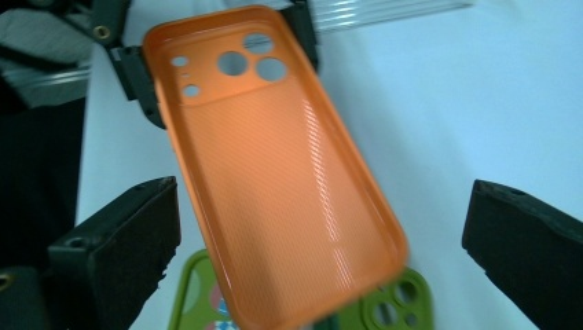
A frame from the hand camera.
How far away from the viewer does the spot at (337, 195) sit?
approx. 16 centimeters
In terms of distance from the camera, does the spot at (506, 304) exceed the spot at (113, 303)? Answer yes or no.
yes
Depth to the spot at (322, 235), please.
approx. 15 centimeters
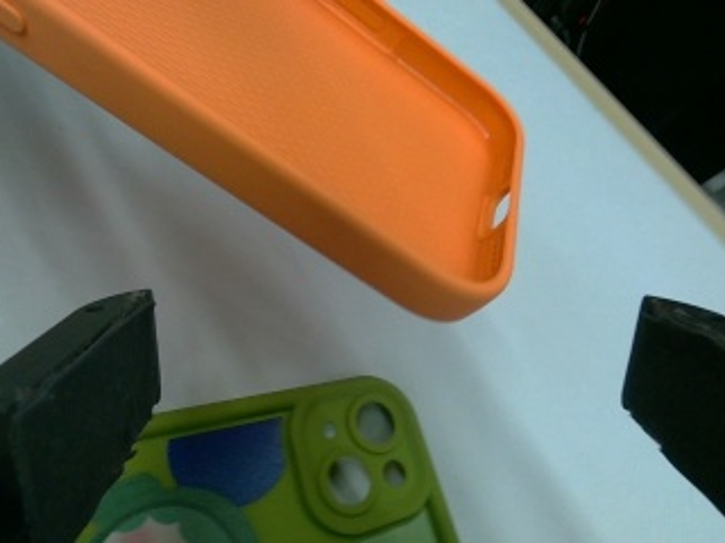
How far away from the viewer does the spot at (57, 53) sit?
approx. 7 centimeters
Depth to the spot at (16, 136), please.
approx. 16 centimeters
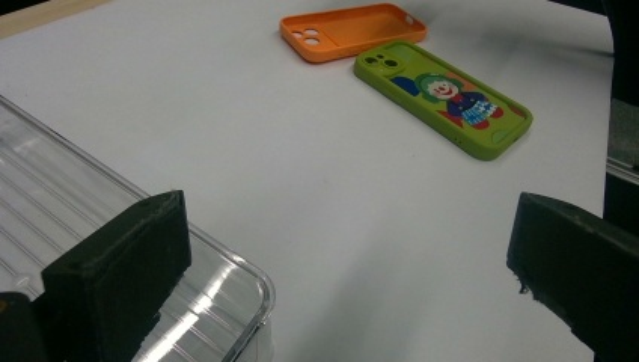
How far away from the viewer does the spot at (365, 264) sit?
approx. 19 centimeters
Depth to the spot at (434, 222), please.
approx. 21 centimeters
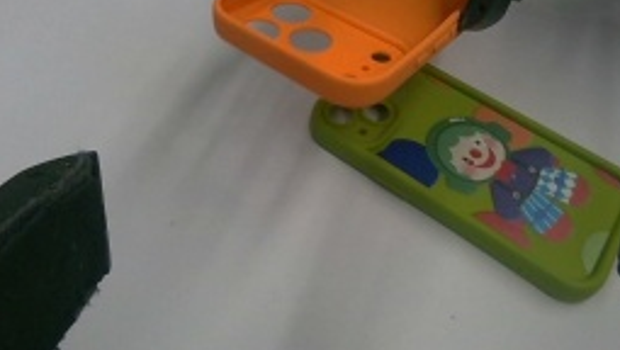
How far away from the viewer does the spot at (117, 105) sit?
approx. 27 centimeters
Depth to the spot at (511, 171), please.
approx. 25 centimeters
